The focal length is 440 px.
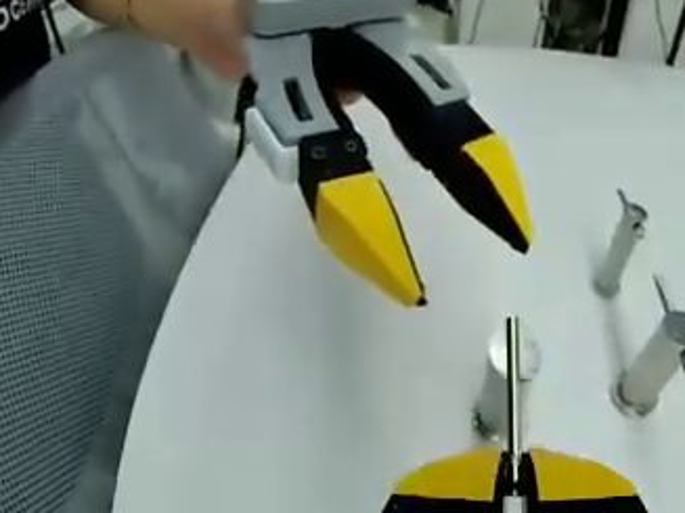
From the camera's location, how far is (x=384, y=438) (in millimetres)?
198

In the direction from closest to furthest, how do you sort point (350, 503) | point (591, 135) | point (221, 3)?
point (350, 503), point (221, 3), point (591, 135)

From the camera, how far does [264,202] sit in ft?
1.106

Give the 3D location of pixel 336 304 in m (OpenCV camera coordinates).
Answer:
(-0.004, 0.027, 0.258)

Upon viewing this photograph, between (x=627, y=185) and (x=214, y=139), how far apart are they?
35.7cm

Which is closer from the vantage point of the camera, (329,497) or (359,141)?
(359,141)

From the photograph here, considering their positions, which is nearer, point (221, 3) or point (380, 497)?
point (380, 497)

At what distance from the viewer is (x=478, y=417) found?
0.627 feet

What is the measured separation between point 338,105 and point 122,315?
0.211 metres

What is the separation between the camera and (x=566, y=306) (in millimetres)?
229

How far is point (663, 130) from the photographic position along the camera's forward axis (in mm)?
347

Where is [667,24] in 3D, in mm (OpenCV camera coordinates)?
(1348, -1081, 1389)

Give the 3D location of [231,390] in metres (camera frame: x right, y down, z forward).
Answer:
(-0.064, 0.070, 0.230)

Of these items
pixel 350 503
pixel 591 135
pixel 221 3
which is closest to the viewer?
pixel 350 503

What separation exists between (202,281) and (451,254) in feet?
0.543

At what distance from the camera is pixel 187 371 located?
24.2 cm

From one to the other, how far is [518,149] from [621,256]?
0.166 metres

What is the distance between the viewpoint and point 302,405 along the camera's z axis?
21.7cm

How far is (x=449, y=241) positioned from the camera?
279 mm

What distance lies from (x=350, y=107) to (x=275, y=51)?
0.865ft

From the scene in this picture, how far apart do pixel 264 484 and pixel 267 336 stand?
0.280 ft

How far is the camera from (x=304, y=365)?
0.766 feet
